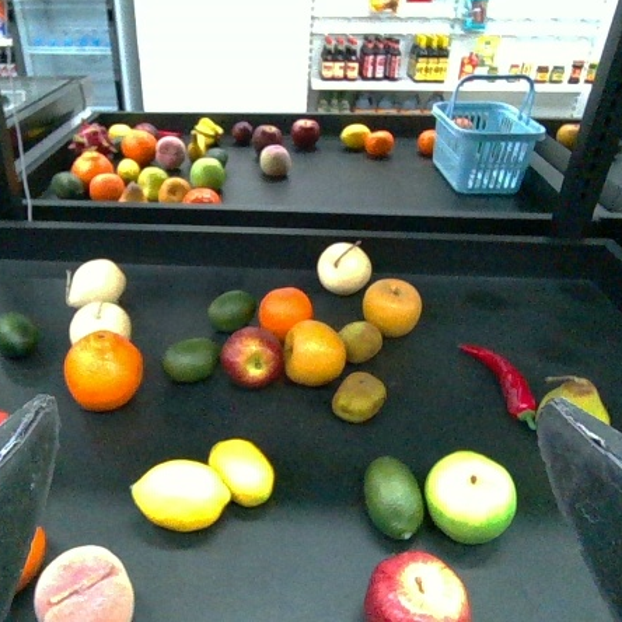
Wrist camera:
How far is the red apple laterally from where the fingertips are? right by 0.123m
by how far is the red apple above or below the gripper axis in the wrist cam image down by 0.353m
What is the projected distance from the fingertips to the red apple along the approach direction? 0.186m
